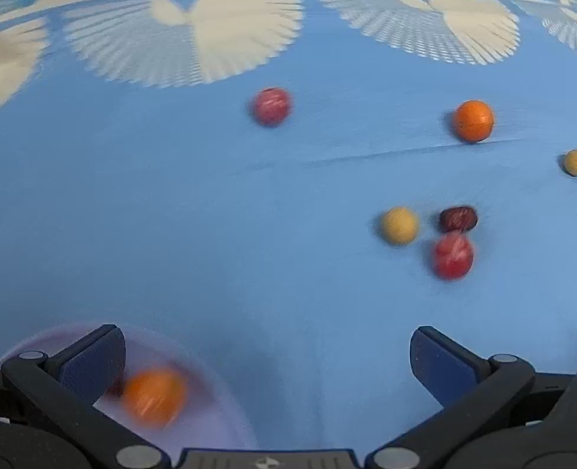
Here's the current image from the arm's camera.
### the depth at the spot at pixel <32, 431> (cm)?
roughly 5.9 centimeters

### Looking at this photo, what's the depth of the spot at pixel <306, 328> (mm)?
roughly 279 millimeters

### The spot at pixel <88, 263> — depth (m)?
roughly 0.295 meters

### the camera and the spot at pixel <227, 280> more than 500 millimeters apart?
no

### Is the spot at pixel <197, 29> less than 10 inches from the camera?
no

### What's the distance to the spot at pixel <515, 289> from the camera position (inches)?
roughly 11.7 inches

